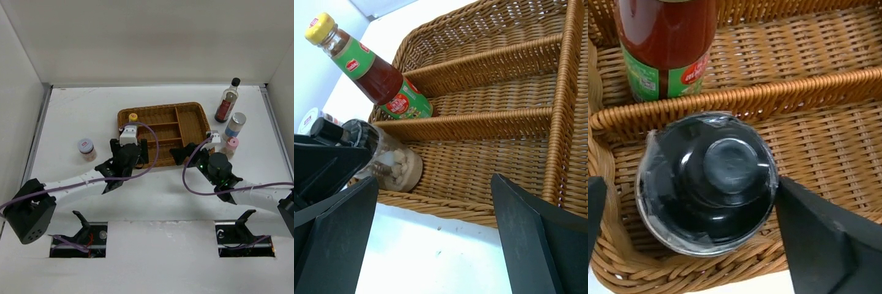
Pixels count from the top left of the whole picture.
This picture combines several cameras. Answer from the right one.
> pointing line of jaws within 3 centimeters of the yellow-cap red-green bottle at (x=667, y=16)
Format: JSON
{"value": false}
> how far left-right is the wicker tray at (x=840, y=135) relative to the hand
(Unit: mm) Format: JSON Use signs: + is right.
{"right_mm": 119}
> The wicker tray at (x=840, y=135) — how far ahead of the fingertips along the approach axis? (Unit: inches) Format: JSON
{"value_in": 3.7}
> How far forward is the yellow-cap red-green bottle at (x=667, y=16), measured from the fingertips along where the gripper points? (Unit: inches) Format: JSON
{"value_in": 2.1}
